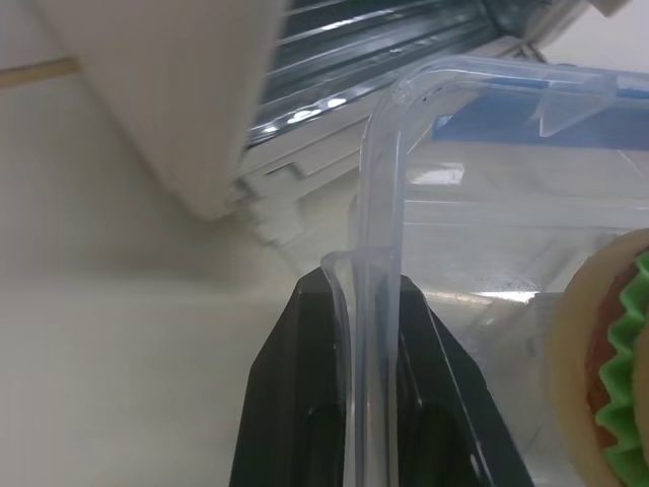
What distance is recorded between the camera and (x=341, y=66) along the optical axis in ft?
0.612

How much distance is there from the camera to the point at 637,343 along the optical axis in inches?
3.55

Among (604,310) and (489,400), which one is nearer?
(489,400)

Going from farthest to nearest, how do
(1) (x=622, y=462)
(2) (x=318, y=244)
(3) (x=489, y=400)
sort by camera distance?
(2) (x=318, y=244) → (1) (x=622, y=462) → (3) (x=489, y=400)

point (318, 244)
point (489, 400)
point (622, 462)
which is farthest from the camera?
point (318, 244)

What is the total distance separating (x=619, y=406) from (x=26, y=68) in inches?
9.49

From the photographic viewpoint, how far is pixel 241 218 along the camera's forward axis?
16.6 cm

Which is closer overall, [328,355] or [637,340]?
[328,355]

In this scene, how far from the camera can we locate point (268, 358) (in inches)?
2.69

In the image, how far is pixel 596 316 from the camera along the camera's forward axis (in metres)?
0.102

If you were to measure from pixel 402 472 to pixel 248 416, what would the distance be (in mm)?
28

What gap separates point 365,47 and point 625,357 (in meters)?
0.170

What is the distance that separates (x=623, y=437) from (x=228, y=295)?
128 millimetres

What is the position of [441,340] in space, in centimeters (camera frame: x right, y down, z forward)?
(2.0, 1.7, 7.0)

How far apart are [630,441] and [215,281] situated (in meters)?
0.135

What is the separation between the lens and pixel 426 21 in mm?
221

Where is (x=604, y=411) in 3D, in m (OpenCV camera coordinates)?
(0.063, 0.038, 0.089)

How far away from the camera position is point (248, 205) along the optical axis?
16.8 centimetres

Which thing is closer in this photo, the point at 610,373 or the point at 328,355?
the point at 328,355

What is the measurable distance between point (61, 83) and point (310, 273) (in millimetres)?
163

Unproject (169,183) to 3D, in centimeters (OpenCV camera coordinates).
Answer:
(-6.3, -2.5, 16.3)

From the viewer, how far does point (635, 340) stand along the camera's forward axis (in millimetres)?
91

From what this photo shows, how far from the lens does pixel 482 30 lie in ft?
0.801
